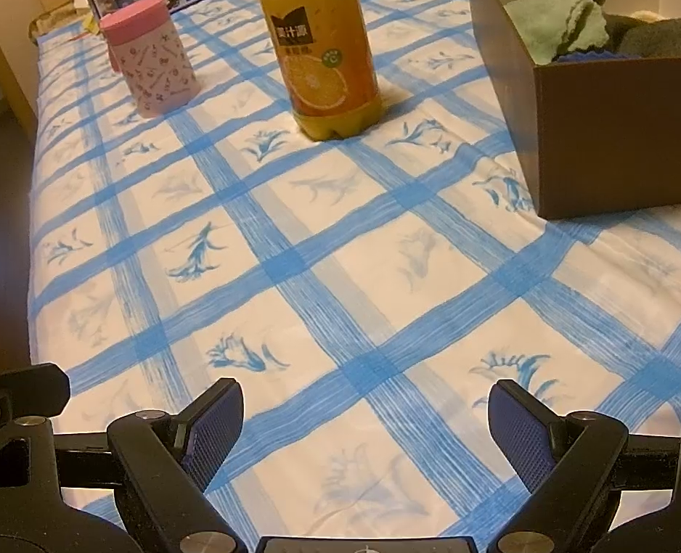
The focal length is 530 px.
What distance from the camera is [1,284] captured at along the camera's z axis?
149.7cm

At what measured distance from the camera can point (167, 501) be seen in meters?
0.068

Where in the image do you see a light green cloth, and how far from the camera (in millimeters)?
(549,19), 456 millimeters

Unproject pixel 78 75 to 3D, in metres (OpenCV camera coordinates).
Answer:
(-0.497, -0.372, 0.883)

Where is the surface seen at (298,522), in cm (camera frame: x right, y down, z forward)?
(-2.2, 12.2, 25.0)

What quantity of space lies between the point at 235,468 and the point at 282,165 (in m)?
0.283

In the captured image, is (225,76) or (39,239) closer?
(39,239)

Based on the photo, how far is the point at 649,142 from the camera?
0.298 m

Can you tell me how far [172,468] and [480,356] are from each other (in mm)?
242

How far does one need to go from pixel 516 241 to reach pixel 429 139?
0.146 meters

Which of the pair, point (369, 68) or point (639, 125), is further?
point (369, 68)

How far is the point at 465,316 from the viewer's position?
0.317 m

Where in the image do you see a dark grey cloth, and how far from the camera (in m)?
[666, 37], 0.409 m

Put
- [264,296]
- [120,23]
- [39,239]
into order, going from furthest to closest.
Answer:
1. [120,23]
2. [39,239]
3. [264,296]

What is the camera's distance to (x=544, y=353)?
284mm

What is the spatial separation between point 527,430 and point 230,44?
786 mm

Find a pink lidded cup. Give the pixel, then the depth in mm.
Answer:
[154,55], 587 mm

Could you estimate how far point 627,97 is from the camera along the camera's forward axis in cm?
27.7

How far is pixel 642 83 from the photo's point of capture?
0.269 metres

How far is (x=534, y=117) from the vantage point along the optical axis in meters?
0.302
